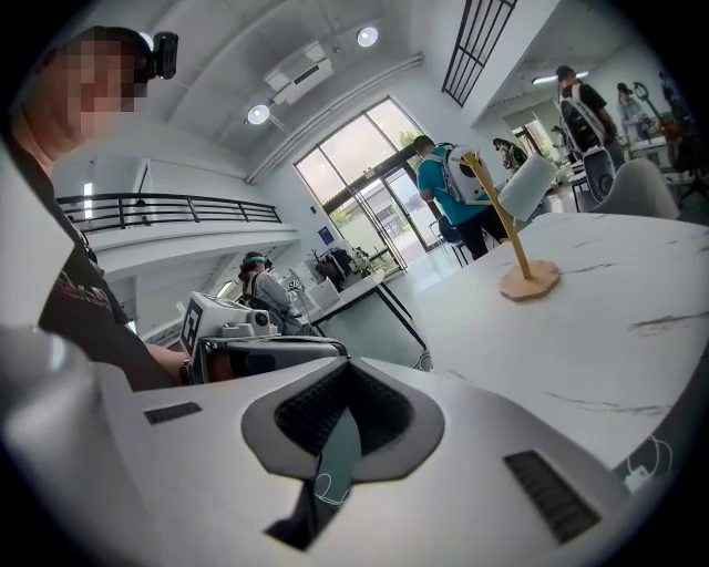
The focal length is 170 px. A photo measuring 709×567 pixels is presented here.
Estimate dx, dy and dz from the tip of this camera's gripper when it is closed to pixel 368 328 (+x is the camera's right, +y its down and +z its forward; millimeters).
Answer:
(272, 753, 2543)

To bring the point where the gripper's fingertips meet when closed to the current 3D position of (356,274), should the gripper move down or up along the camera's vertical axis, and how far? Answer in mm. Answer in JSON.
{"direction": "up", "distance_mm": 159}

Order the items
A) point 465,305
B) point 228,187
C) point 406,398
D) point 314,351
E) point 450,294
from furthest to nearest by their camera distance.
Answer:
point 228,187, point 450,294, point 465,305, point 314,351, point 406,398

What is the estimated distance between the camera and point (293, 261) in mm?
4706

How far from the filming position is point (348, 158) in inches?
153.79

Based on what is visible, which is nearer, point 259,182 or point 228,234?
point 228,234

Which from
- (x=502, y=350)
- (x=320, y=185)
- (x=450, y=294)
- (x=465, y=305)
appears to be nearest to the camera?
(x=502, y=350)

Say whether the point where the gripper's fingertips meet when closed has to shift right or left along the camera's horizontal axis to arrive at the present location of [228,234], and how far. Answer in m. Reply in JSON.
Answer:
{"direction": "left", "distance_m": 2.245}

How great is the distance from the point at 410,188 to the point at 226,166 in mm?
4793

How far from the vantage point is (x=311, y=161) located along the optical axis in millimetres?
4040

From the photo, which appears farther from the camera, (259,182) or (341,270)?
(259,182)

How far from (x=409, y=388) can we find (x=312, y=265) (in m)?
4.21

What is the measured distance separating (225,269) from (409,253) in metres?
4.59

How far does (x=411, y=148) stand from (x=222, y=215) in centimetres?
472.4

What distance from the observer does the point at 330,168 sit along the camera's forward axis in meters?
4.04

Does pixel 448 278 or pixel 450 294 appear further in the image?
pixel 448 278

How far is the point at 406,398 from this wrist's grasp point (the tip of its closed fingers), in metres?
0.06

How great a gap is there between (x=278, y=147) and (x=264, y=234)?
2.35m

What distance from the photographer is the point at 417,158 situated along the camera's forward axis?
3.62 metres

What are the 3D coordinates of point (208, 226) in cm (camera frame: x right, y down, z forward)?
(-240.3, -88.1, 223.8)

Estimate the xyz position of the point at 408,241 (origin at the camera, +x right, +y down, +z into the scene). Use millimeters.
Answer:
(1487, -978, 4250)

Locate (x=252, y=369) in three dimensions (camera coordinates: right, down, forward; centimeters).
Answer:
(-9.0, 8.2, 12.7)

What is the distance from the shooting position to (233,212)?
306.4 centimetres

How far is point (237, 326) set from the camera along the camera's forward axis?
0.16m

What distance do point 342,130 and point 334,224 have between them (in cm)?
269.5

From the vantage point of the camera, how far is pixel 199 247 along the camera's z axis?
79.15 inches

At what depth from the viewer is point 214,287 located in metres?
3.64
